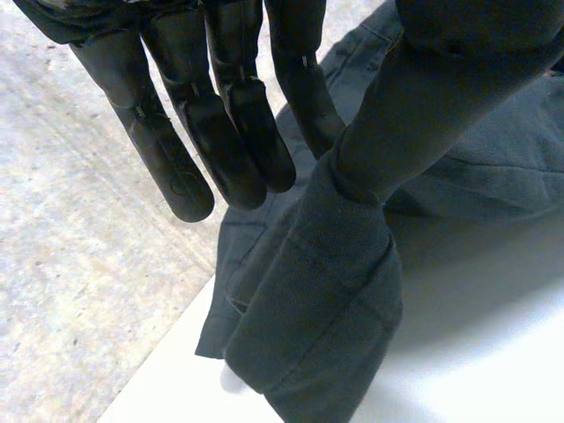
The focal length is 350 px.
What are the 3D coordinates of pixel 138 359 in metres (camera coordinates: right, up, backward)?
(-0.223, -0.224, -0.532)

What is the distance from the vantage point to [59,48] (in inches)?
20.36

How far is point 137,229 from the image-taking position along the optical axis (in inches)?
21.81

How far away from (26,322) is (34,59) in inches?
14.68

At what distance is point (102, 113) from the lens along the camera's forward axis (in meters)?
0.541

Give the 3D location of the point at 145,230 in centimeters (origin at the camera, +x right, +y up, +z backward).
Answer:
(-22.3, -2.6, -56.1)

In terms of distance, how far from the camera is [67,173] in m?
0.505

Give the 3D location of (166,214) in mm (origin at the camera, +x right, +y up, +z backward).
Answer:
(-196, 0, -584)

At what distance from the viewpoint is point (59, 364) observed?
474 millimetres

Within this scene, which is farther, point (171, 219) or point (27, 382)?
point (171, 219)

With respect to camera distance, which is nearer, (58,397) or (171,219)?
(58,397)

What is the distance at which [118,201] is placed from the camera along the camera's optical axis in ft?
1.775

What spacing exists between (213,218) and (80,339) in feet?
0.908

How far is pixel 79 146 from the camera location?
51.8cm

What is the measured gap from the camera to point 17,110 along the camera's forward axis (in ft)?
1.569

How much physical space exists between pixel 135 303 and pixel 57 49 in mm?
403

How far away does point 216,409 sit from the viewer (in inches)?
13.45

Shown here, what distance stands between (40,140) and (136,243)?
199 millimetres

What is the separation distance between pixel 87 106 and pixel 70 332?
0.338 meters

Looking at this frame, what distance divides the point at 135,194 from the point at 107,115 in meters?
0.132
